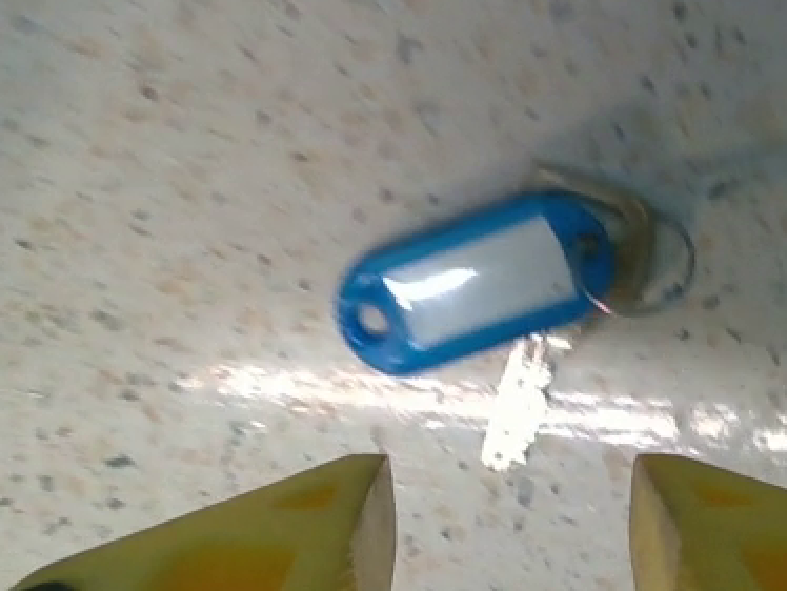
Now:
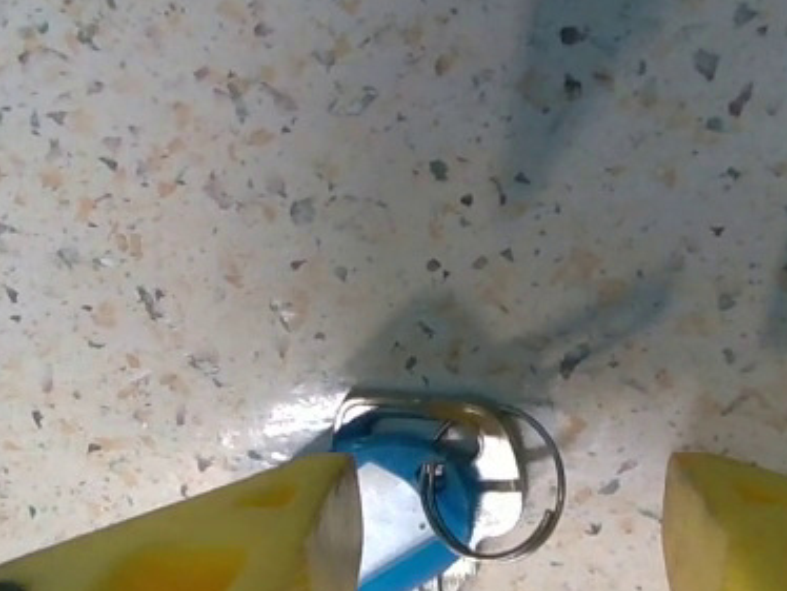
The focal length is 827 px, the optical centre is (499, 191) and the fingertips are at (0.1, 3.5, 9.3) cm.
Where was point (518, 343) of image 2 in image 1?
[686, 163]
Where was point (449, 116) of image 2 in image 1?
out of view
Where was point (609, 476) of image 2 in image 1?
[714, 293]
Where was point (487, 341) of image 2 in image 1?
[662, 154]
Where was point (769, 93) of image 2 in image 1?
out of view
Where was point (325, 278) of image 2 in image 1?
[557, 70]
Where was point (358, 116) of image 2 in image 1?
out of view
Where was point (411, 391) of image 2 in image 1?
[589, 178]
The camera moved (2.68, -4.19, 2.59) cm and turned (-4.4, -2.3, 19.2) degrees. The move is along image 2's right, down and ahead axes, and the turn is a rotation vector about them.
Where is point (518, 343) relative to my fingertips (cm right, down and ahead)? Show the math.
Same point in image 1: (686, 163)
Lens distortion: small
Without the rotation = (686, 163) rotated by (4.4, 2.3, -19.2) degrees = (692, 33)
Parallax in y = 33 - 343 = -310 px
Pixels from centre = 33 - 191 = -158 px
Depth = (focal length × move down - pixels from centre × move ahead) / parallax = (827 × (-4.19) - (-158) × 2.59) / (-310) = (-3465.13 - (-409.22)) / (-310) = -3055.91 / (-310) = 9.9 cm
Right of the camera = (x - centre x) × depth / focal length = (518 - 499) × 9.9 / 827 = 0.2 cm
Down from the camera = (y - centre y) × depth / focal length = (343 - 191) × 9.9 / 827 = 1.8 cm
Offset = (right, down, depth) - fingertips = (0.2, 1.8, 9.9) - (0.1, 3.5, 9.3) = (0.1, -1.7, 0.6) cm
Would closing now pinch that exact spot? maybe
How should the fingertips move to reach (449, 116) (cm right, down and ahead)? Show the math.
Same point in image 1: out of view, so can't triangulate
Estimated depth ≈ 9.2 cm
Right of the camera = (x - centre x) × depth / focal length = (449 - 499) × 9.2 / 827 = -0.6 cm
Down from the camera = (y - centre y) × depth / focal length = (116 - 191) × 9.2 / 827 = -0.8 cm
Offset = (right, down, depth) - fingertips = (-0.6, -0.8, 9.2) - (0.1, 3.5, 9.3) = (-0.7, -4.3, -0.1) cm
Would closing now pinch that exact spot? no
